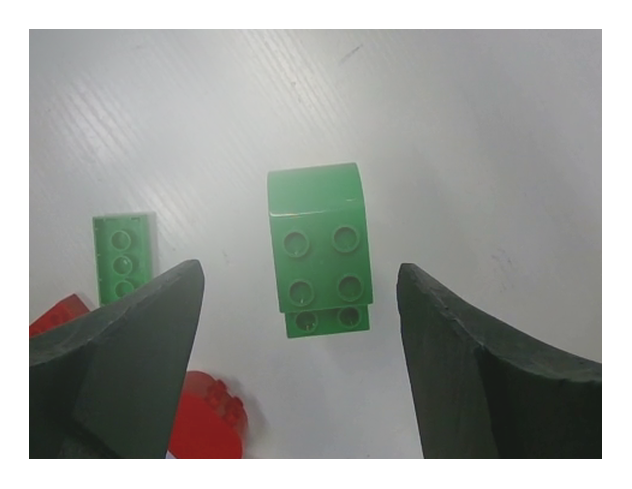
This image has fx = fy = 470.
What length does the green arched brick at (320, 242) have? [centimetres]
6.1

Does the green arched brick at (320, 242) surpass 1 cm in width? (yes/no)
yes

